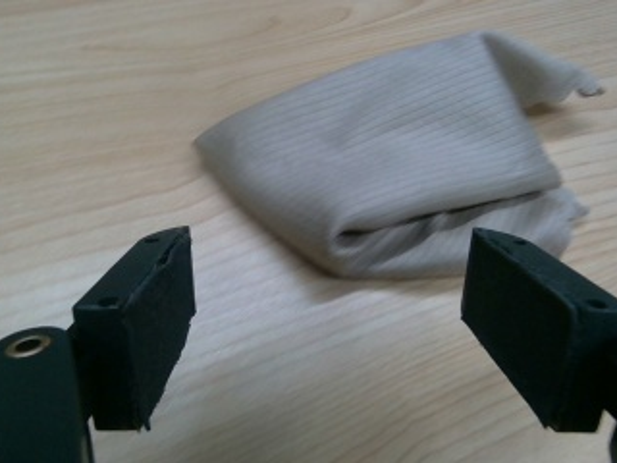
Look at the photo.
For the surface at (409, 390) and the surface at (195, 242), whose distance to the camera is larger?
Given the surface at (409, 390) and the surface at (195, 242), the farther one from the lens is the surface at (195, 242).

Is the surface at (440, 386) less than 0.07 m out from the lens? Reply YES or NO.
NO.

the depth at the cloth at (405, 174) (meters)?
The cloth at (405, 174) has a depth from the camera of 0.140 m.

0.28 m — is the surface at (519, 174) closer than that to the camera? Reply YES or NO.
YES.

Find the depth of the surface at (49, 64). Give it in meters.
The surface at (49, 64) appears at a camera distance of 0.186 m.

